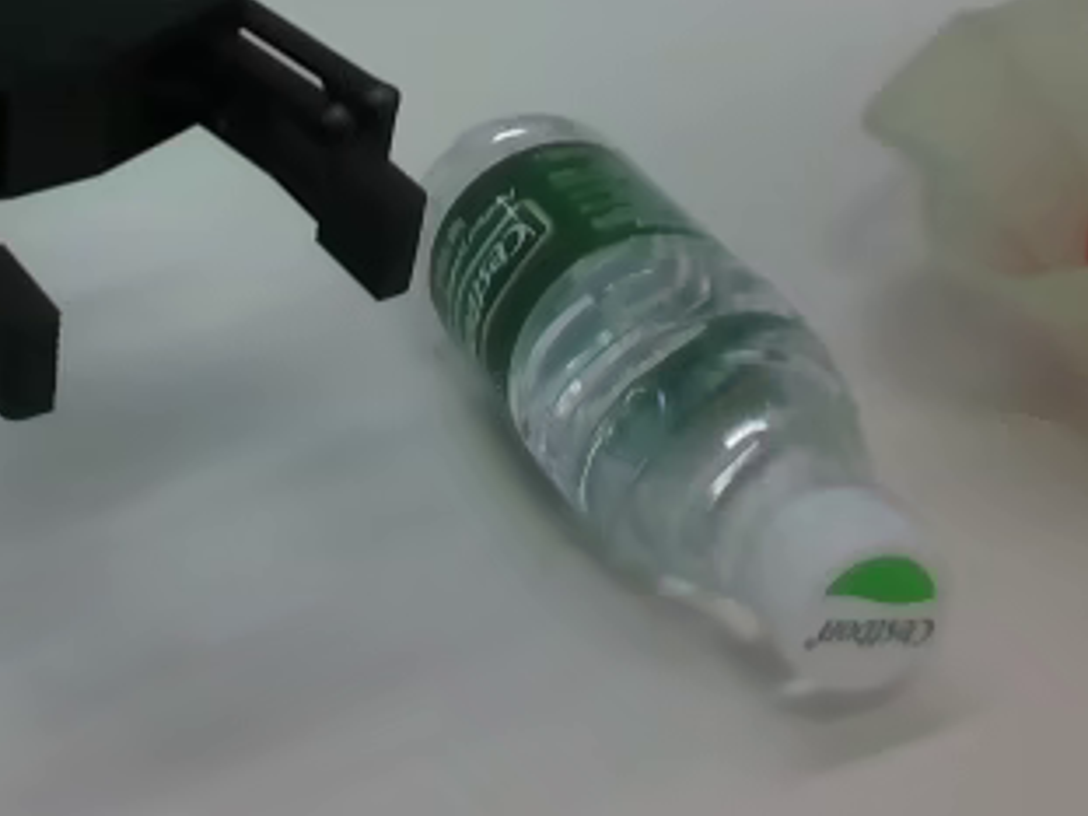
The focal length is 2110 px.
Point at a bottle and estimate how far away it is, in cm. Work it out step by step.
Location: (645, 372)
Opposite edges: (557, 492), (808, 326)
Apparent size = sqrt((808 - 557)**2 + (492 - 326)**2) = 301 px
Actual size ~ 6.0 cm
Distance = focal length * actual size / apparent size = 2110 * 6.0 / 301 = 42.1 cm
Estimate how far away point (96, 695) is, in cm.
43.4
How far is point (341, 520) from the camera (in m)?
0.47
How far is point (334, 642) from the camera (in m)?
0.43
